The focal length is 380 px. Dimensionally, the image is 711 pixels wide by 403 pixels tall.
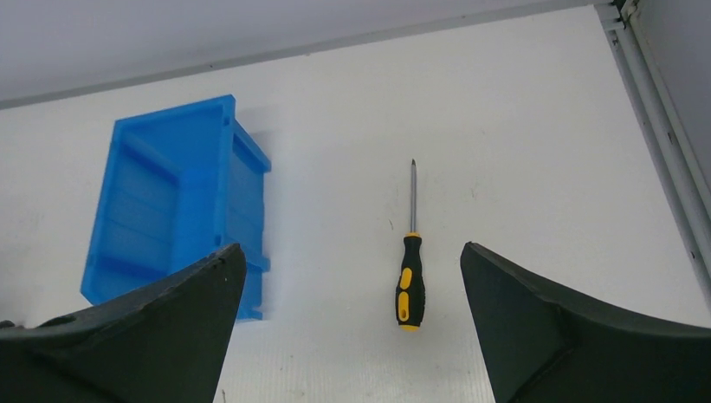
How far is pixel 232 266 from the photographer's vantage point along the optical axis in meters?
0.134

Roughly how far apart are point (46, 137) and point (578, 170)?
0.802 meters

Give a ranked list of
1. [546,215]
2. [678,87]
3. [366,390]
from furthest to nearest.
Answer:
[678,87]
[546,215]
[366,390]

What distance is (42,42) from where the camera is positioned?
0.573 m

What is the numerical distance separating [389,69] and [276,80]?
17.0 centimetres

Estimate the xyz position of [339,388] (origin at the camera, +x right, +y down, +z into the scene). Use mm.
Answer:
(-17, 193, 383)

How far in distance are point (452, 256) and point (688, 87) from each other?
1.117ft

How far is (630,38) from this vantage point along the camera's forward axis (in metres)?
0.486

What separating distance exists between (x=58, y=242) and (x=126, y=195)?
0.208 metres

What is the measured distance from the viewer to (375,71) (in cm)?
53.0

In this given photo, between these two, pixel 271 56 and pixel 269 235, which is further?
pixel 271 56

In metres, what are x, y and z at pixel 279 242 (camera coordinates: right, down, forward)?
(-0.094, 0.050, 0.460)

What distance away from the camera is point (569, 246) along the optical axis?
388 millimetres

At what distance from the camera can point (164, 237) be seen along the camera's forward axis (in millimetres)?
476

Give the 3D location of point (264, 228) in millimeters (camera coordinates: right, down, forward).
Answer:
(-114, 34, 471)

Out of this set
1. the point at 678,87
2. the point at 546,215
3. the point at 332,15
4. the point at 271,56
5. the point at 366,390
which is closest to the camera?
the point at 366,390

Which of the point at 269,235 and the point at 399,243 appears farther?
the point at 269,235

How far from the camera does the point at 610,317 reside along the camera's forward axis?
74 mm

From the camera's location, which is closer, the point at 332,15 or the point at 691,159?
the point at 691,159

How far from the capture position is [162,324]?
0.282 ft

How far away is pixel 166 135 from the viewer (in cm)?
45.9

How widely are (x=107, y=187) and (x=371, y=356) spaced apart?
337 millimetres

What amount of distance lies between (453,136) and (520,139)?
7.8cm
